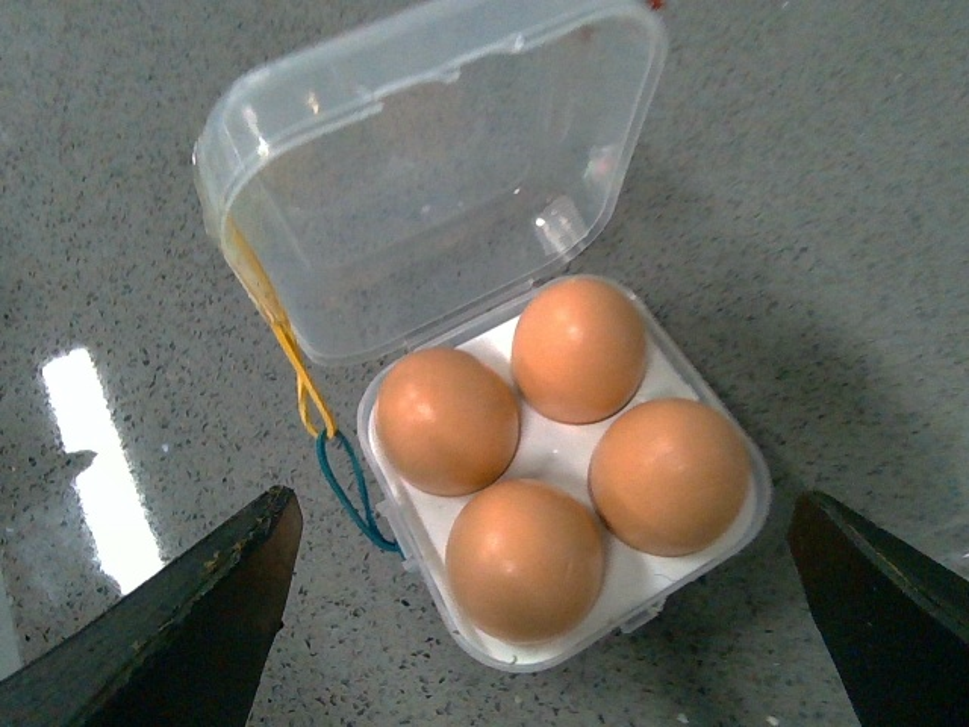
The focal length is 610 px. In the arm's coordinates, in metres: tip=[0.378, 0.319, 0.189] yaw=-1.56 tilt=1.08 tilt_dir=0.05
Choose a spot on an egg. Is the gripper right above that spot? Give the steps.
Egg: at (523, 559)
Spot straight below the gripper: (534, 574)
Error right in the picture ≈ -0.002 m
Error up in the picture ≈ 0.003 m
Picture right, in the arm's axes = (cos(yaw), sin(yaw)) = (cos(-1.56), sin(-1.56)) = (0.011, -1.000)
Picture up, in the arm's axes = (-sin(yaw), cos(yaw)) = (1.000, 0.011)
Move = error right · picture right + error up · picture up = -0.002 · (0.011, -1.000) + 0.003 · (1.000, 0.011) = (0.003, 0.002) m
New position = tip + move = (0.378, 0.319) + (0.003, 0.002) = (0.381, 0.321) m
Length of the move = √(0.003² + 0.002²) = 0.004 m
Lined up (within 0.02 m)? 0.004 < 0.02, so yes
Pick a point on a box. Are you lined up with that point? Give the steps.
Box: at (533, 656)
Spot straight below the gripper: (534, 574)
Error right in the picture ≈ 0.000 m
Error up in the picture ≈ -0.016 m
Picture right, in the arm's axes = (cos(yaw), sin(yaw)) = (cos(-1.56), sin(-1.56)) = (0.011, -1.000)
Picture up, in the arm's axes = (-sin(yaw), cos(yaw)) = (1.000, 0.011)
Move = error right · picture right + error up · picture up = 0.000 · (0.011, -1.000) + (-0.016) · (1.000, 0.011) = (-0.016, 0.000) m
New position = tip + move = (0.378, 0.319) + (-0.016, 0.000) = (0.362, 0.319) m
Length of the move = √((-0.016)² + 0.000²) = 0.016 m
Lined up (within 0.02 m)? 0.016 < 0.02, so yes
